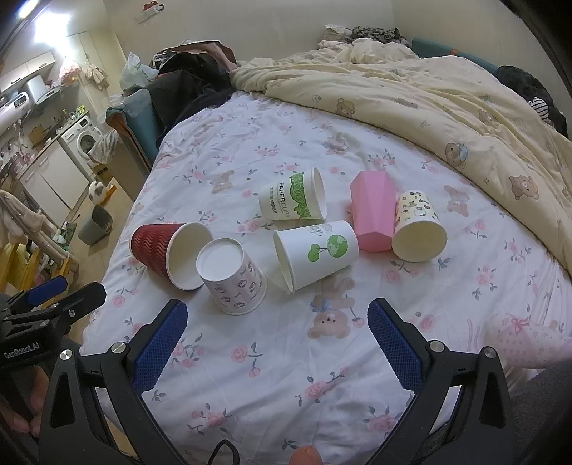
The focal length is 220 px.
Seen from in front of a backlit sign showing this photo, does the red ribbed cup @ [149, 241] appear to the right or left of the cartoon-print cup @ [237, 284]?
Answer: Left.
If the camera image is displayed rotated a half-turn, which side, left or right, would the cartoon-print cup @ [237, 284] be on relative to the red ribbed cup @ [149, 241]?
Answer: Left.
